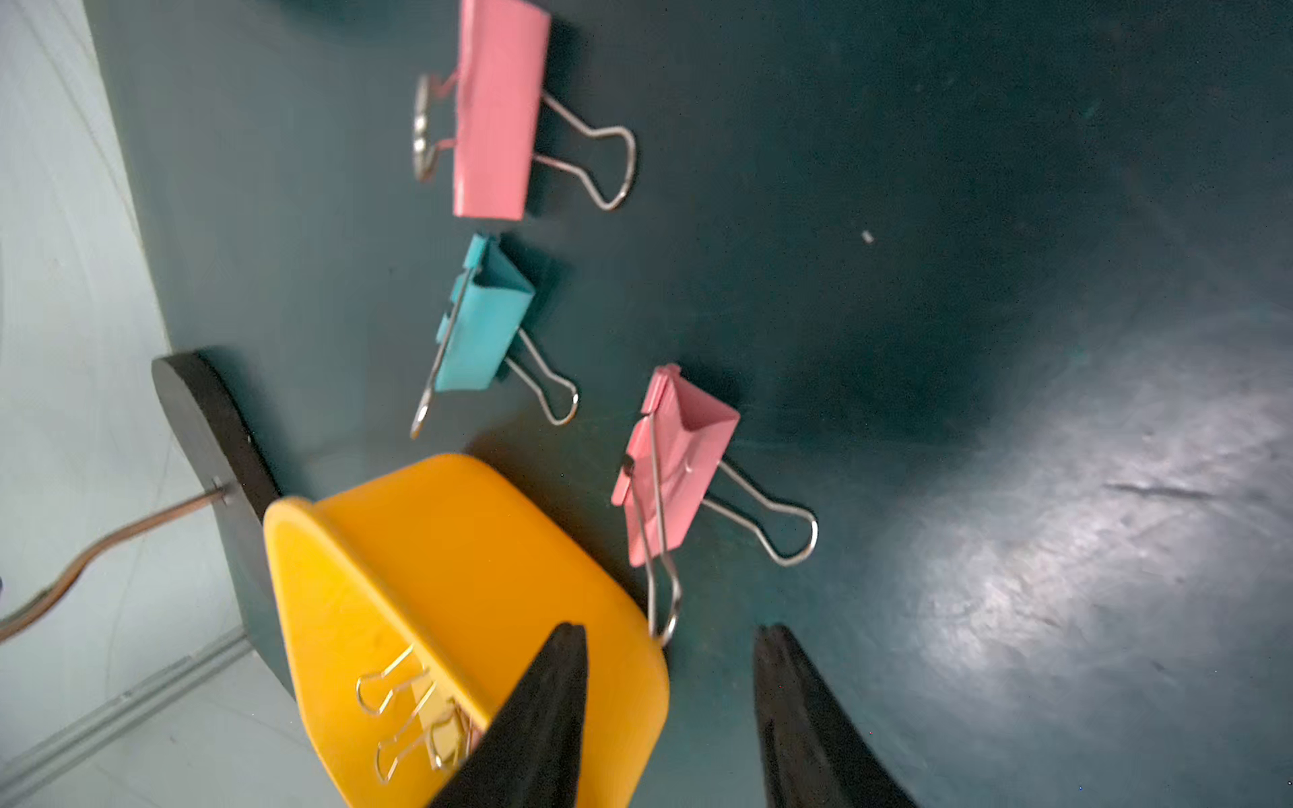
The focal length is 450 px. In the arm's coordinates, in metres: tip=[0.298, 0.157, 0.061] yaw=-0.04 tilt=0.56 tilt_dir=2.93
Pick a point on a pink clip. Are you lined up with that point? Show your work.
Pink clip: at (672, 460)
Going straight down, the gripper lands at: (661, 653)
Error right in the picture ≈ -0.018 m (as if seen from straight overhead; perspective puts the point's pixel right of the landing spot)
Error up in the picture ≈ 0.022 m
Picture right, in the arm's axes = (cos(yaw), sin(yaw)) = (cos(-0.04), sin(-0.04)) = (0.999, -0.040)
Picture up, in the arm's axes = (-sin(yaw), cos(yaw)) = (0.040, 0.999)
Move = error right * picture right + error up * picture up = -0.018 * (0.999, -0.040) + 0.022 * (0.040, 0.999) = (-0.017, 0.023) m
New position = tip + move = (0.298, 0.157) + (-0.017, 0.023) = (0.281, 0.180) m
Length of the move = sqrt((-0.017)^2 + 0.023^2) = 0.029 m
Lined up (within 0.02 m)? 0.029 >= 0.02, so no
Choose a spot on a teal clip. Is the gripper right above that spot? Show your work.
Teal clip: at (483, 328)
Going straight down, the gripper lands at: (661, 653)
Error right in the picture ≈ -0.092 m
Error up in the picture ≈ 0.046 m
Picture right, in the arm's axes = (cos(yaw), sin(yaw)) = (cos(-0.04), sin(-0.04)) = (0.999, -0.040)
Picture up, in the arm's axes = (-sin(yaw), cos(yaw)) = (0.040, 0.999)
Move = error right * picture right + error up * picture up = -0.092 * (0.999, -0.040) + 0.046 * (0.040, 0.999) = (-0.090, 0.050) m
New position = tip + move = (0.298, 0.157) + (-0.090, 0.050) = (0.208, 0.207) m
Length of the move = sqrt((-0.090)^2 + 0.050^2) = 0.103 m
Lined up (within 0.02 m)? 0.103 >= 0.02, so no
